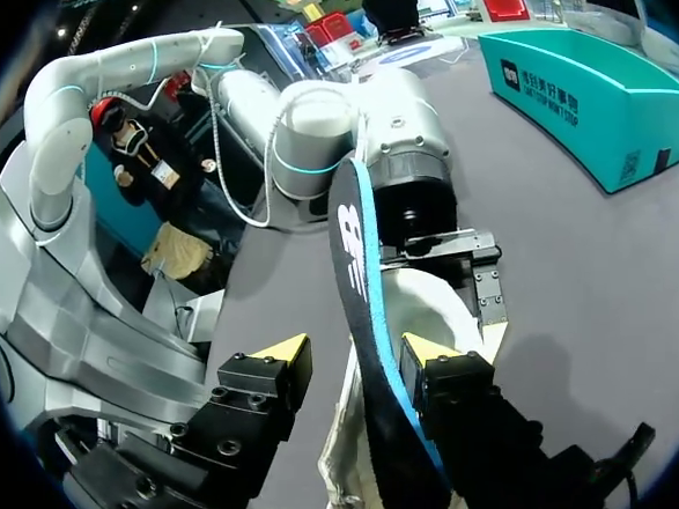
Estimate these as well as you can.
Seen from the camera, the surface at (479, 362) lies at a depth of 7.4 cm.
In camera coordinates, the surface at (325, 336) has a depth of 26.5 cm.
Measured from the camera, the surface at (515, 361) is 15.0 cm away.
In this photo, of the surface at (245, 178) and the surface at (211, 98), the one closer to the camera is the surface at (211, 98).
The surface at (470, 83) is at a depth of 43.8 cm.
